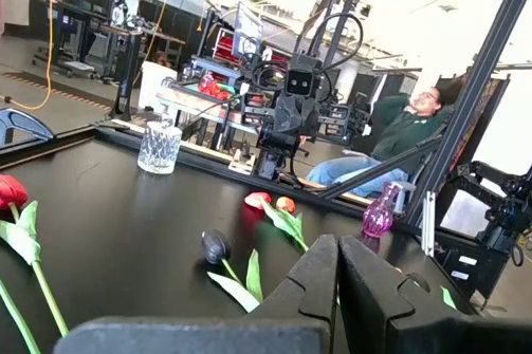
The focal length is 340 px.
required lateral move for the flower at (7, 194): left
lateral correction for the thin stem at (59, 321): left
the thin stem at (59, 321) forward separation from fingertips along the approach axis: 0.123 metres
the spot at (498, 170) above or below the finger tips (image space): above
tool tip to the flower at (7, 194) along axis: 0.257 metres
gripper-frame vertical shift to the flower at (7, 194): 0.076 metres down
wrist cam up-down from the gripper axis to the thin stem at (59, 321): 0.134 metres down
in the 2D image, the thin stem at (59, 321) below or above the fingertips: below
